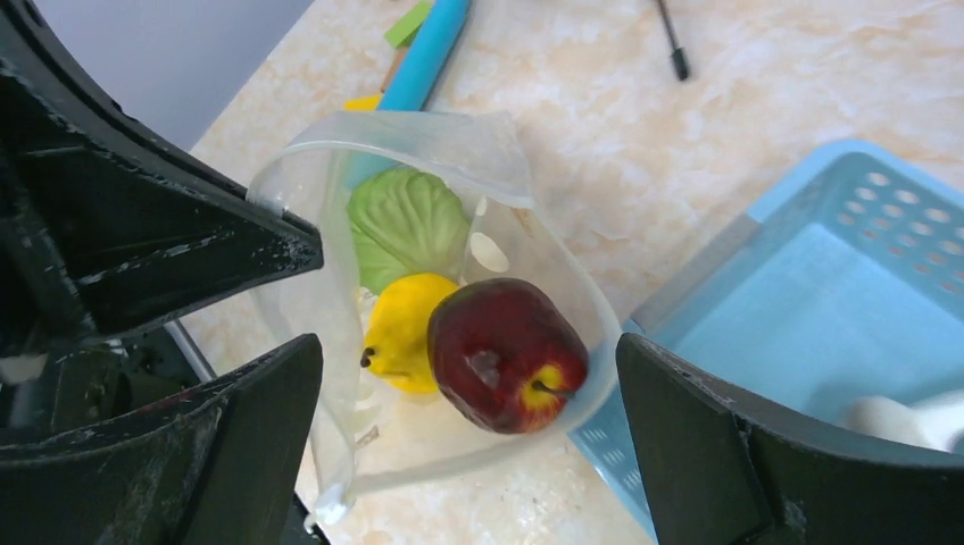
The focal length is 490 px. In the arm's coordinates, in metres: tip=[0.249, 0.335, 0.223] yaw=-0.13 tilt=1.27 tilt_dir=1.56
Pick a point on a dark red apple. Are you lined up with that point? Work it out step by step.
Dark red apple: at (507, 349)
Where the gripper would land if lowered vertically: (532, 383)
Error right in the picture ~ -0.009 m
Error up in the picture ~ 0.015 m
Picture right, in the arm's axes = (cos(yaw), sin(yaw)) = (cos(-0.13), sin(-0.13)) = (0.992, -0.130)
Picture up, in the arm's axes = (-sin(yaw), cos(yaw)) = (0.130, 0.992)
Move = error right * picture right + error up * picture up = -0.009 * (0.992, -0.130) + 0.015 * (0.130, 0.992) = (-0.007, 0.016) m
Goal = tip + move = (0.249, 0.335) + (-0.007, 0.016) = (0.242, 0.351) m
Length of the move = sqrt((-0.007)**2 + 0.016**2) = 0.017 m
Lined up (within 0.02 m)? 0.017 < 0.02, so yes
